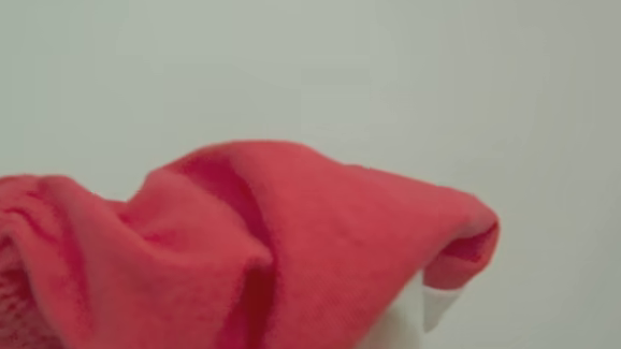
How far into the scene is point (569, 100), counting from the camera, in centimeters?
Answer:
74.6
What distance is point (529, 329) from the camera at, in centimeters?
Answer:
74.9
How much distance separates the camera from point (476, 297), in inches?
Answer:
28.1
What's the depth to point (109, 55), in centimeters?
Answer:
54.5
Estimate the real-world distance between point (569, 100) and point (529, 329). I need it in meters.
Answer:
0.303
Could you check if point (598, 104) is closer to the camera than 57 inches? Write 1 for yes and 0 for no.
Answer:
1
